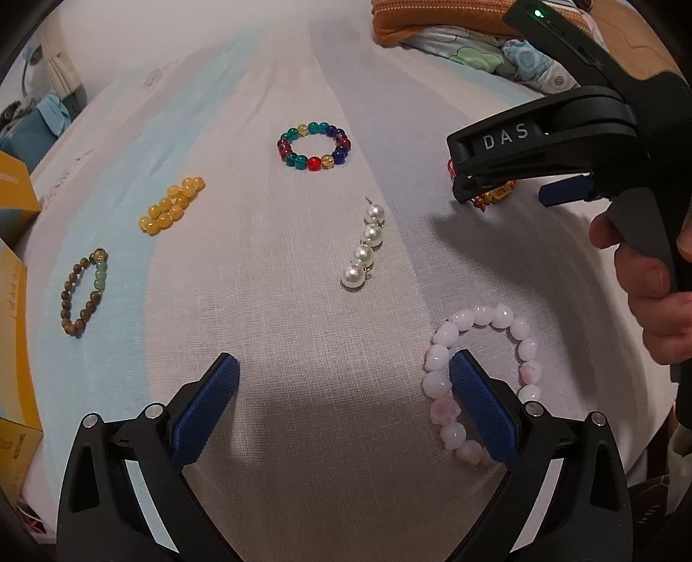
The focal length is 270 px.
* **the spot at pixel column 380, row 228 distance from lens:** 14.6 cm
* **estimated depth of the spot at pixel column 348, row 477:** 8.7 cm
* **the spot at pixel column 241, row 359 observed depth:** 11.1 cm
* **which nearer the spot at pixel column 349, row 244 or the spot at pixel column 482, row 177:** the spot at pixel column 482, row 177
* **distance camera to the spot at pixel column 498, row 451:** 5.9 cm
* **estimated depth of the spot at pixel column 539, row 348:** 11.0 cm
